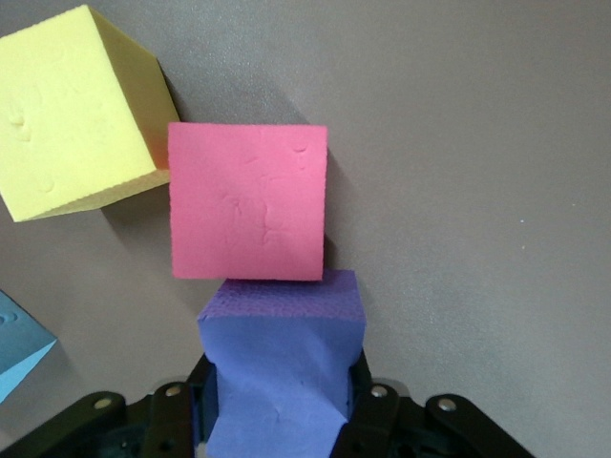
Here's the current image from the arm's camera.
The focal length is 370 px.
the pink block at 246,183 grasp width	5.8 centimeters
